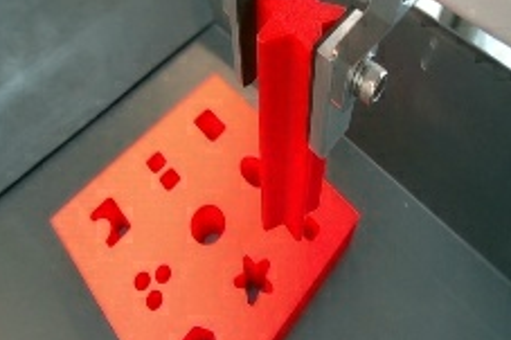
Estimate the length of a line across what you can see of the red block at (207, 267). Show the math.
True size ~ 23.2 cm
Endpoints: (109, 169), (279, 339)
Size in pixels = sqrt((279 - 109)**2 + (339 - 169)**2) = 240 px
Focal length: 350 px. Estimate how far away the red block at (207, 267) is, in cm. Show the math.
Distance from the camera = focal length * true size / size in pixels = 350 * 23.2 / 240 = 33.8 cm
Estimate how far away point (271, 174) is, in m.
0.158
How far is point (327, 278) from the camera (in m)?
0.392
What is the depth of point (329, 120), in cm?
12.3
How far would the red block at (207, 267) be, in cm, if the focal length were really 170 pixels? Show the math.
Distance from the camera = focal length * true size / size in pixels = 170 * 23.2 / 240 = 16.4 cm
